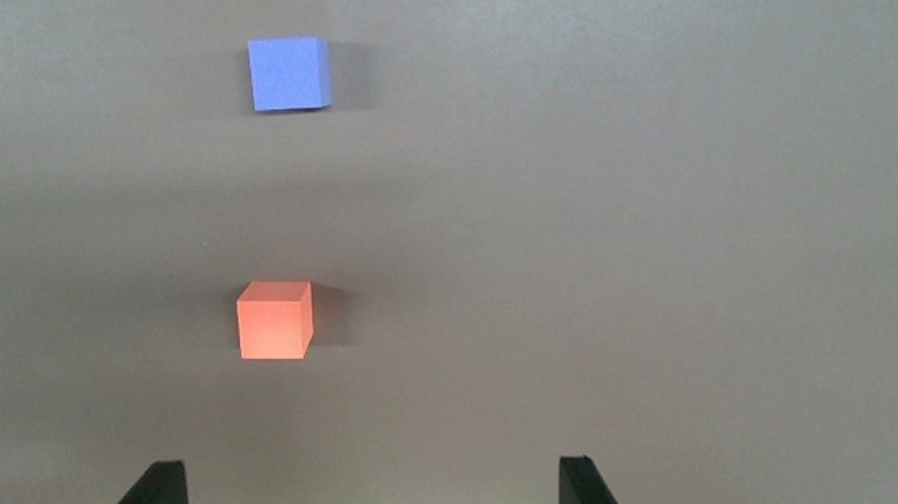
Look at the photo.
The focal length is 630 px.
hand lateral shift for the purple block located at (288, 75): 10 centimetres left
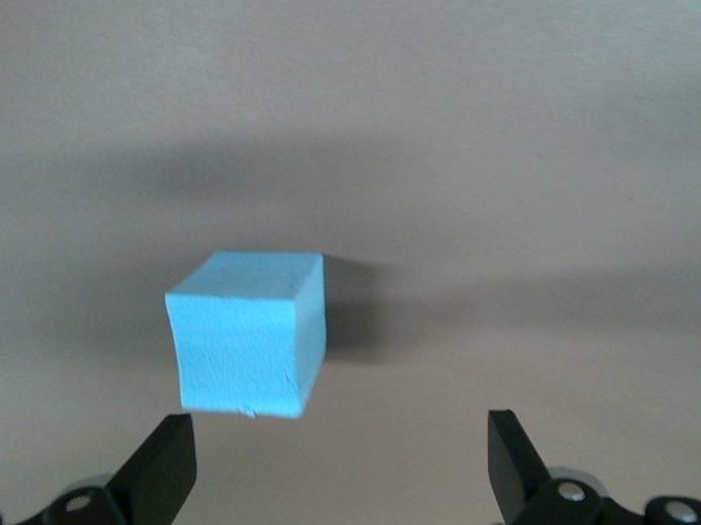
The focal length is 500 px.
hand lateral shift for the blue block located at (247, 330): 4 centimetres left
